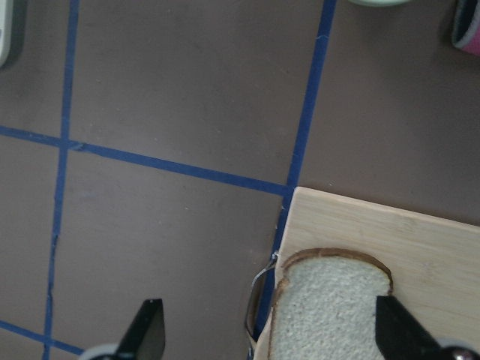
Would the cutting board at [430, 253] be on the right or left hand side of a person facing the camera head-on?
Left.
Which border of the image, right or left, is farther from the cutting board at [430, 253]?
Left.
